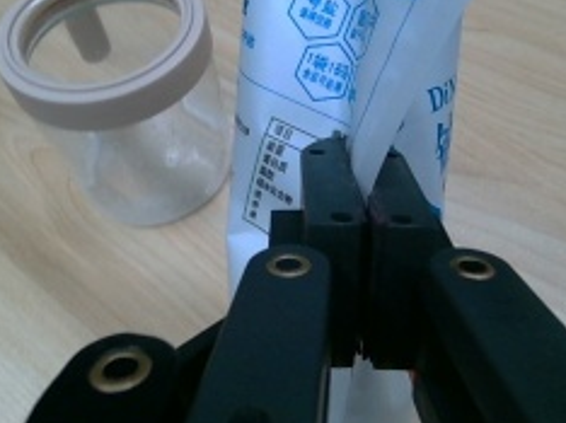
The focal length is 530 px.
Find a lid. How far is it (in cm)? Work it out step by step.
Location: (102, 102)
Endpoints: (0, 76), (204, 15)
Apparent size = sqrt((204 - 0)**2 + (76 - 15)**2) = 213 px
Actual size ~ 7.5 cm
Depth = focal length * actual size / apparent size = 530 * 7.5 / 213 = 18.7 cm
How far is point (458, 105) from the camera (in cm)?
29.1
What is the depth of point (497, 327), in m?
0.06
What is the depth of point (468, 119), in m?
0.28
